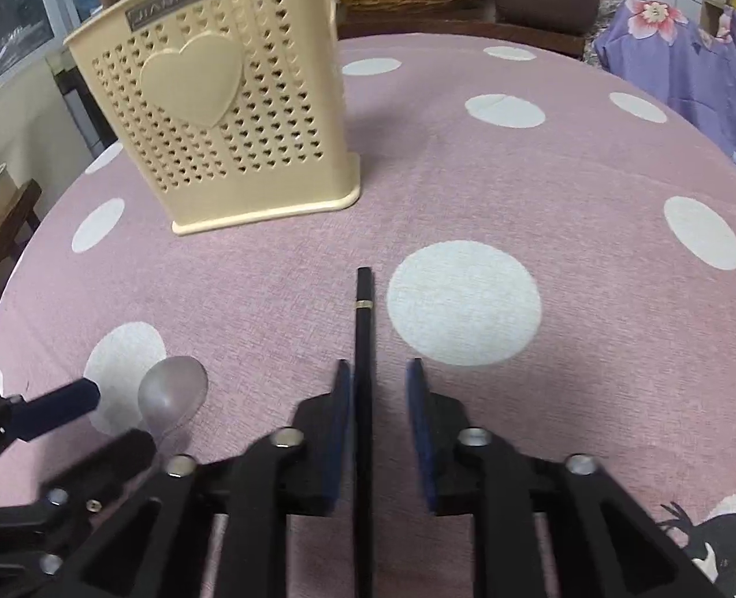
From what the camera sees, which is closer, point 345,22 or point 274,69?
point 274,69

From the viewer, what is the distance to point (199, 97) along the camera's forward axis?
0.139m

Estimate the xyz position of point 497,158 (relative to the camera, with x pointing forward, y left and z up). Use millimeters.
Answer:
(216, -87, 95)

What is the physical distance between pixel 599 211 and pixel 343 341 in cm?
16.7

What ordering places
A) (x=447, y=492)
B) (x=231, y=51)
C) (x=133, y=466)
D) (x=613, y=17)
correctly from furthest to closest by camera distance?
(x=613, y=17), (x=231, y=51), (x=133, y=466), (x=447, y=492)

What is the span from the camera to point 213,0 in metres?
0.099

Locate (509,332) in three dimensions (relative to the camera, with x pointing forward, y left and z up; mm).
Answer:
(144, -61, -15)

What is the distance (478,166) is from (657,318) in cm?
14.6

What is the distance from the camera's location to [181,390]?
0.150 m

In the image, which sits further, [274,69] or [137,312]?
[137,312]

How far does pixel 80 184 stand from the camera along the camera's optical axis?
0.331 metres

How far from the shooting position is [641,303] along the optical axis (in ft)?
0.454

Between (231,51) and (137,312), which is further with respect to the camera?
(137,312)

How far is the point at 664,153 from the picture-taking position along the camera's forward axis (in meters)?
0.205

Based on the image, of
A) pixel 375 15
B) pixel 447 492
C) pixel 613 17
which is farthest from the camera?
pixel 375 15

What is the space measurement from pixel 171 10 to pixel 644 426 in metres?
0.269

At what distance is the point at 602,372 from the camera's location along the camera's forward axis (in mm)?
124

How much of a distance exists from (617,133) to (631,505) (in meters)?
0.301

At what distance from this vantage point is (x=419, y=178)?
0.697ft

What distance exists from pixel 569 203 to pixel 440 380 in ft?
0.446

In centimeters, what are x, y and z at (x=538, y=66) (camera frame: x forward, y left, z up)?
(32.5, -20.6, 28.0)

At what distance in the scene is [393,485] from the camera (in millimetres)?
116

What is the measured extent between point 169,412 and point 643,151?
1.209ft
